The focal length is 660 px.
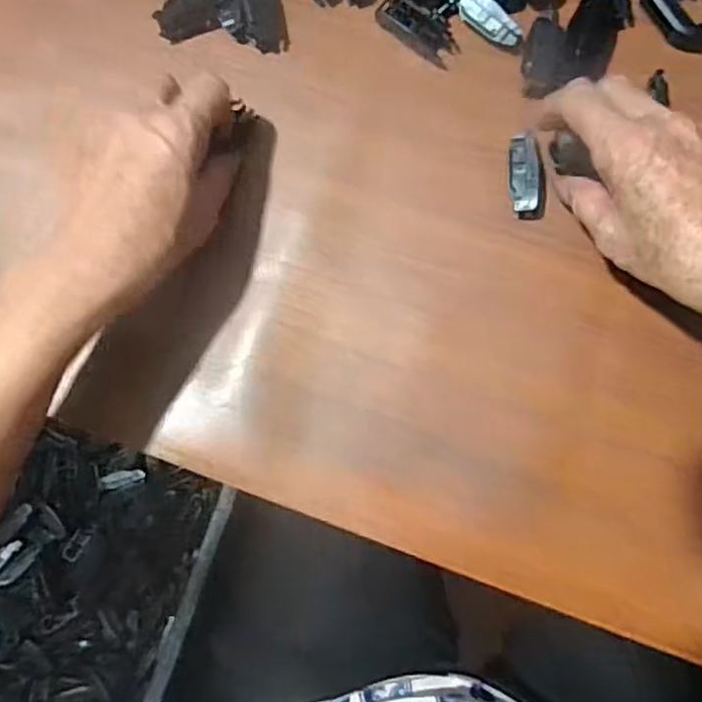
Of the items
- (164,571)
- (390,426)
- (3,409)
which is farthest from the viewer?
(164,571)

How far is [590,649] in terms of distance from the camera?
53.1cm

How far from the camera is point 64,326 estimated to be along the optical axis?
28.2 centimetres

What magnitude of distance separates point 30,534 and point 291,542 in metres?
0.315

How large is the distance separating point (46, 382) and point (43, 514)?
51.1 centimetres

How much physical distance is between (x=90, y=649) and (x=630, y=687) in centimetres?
54.3

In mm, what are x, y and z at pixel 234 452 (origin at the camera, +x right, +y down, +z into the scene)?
(-62, 53, 364)

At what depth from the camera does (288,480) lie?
0.362m

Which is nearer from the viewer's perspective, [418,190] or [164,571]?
[418,190]

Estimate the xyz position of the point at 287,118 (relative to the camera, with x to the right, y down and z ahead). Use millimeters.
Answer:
(-38, -139, 383)

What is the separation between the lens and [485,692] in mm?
447

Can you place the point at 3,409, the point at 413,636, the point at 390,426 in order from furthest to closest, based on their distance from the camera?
the point at 413,636
the point at 390,426
the point at 3,409

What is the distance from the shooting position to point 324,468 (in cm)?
36.4

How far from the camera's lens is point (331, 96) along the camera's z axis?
0.386 metres

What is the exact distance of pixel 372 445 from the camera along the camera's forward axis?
36.6 cm

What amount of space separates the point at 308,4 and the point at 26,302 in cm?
24.2

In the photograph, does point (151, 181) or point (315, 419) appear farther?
point (315, 419)

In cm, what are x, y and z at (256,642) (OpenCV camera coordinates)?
(-8.3, 25.3, 61.4)

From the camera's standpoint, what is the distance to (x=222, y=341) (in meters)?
0.376

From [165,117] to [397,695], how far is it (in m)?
0.368

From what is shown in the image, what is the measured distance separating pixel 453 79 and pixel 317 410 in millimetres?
211

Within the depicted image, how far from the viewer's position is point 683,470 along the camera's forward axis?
0.360m
